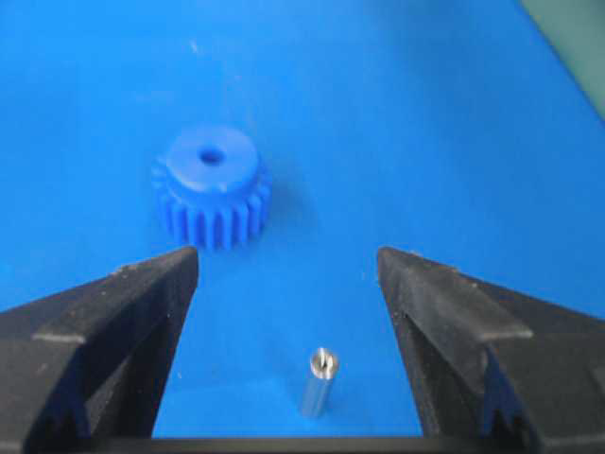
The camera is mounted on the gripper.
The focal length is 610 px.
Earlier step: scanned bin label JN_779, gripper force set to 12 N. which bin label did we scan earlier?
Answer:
The bin label scanned earlier was JN_779.
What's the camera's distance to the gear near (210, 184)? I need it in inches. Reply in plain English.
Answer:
11.9 in, roughly.
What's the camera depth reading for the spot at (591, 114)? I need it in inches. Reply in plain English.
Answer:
Approximately 16.9 in.
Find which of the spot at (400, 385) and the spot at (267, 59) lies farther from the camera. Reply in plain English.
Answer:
the spot at (267, 59)
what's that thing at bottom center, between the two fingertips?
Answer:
It's a small, light-coloured cylindrical pin standing upright.
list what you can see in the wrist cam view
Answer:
A blue gear, a small pale pin, two dark gripper fingers and a blue surface with a green area at the top right.
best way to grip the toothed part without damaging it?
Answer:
Lightly, across opposite sides.
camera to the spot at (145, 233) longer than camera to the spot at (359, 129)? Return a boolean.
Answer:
false
